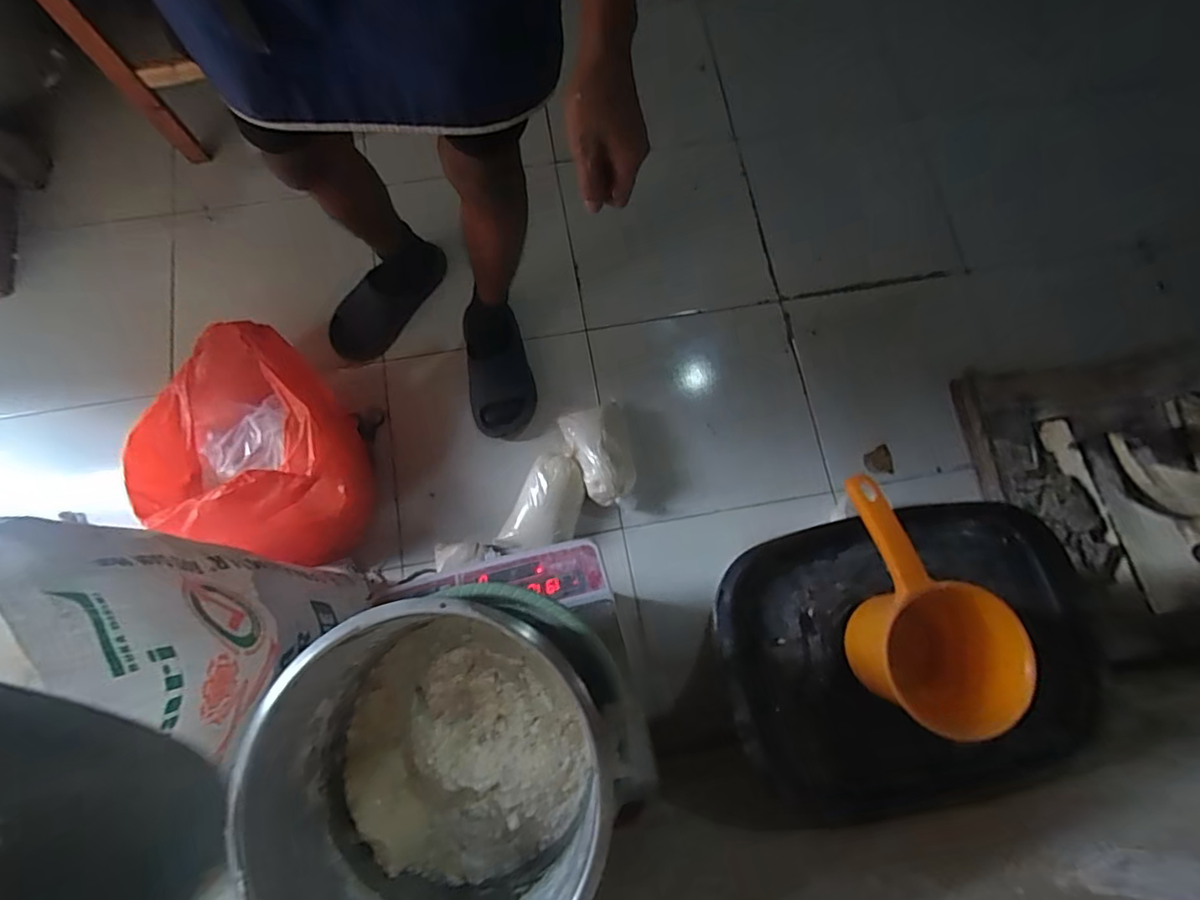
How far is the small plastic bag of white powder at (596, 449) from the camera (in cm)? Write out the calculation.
Edge pixels: (584, 409), (620, 502)
True size ≈ 18.3 cm
Apparent size = √((620 - 584)² + (502 - 409)²) = 100 px
Focal length ≈ 580 px
Distance from the camera = focal length · true size / apparent size = 580 · 18.3 / 100 = 106.1 cm
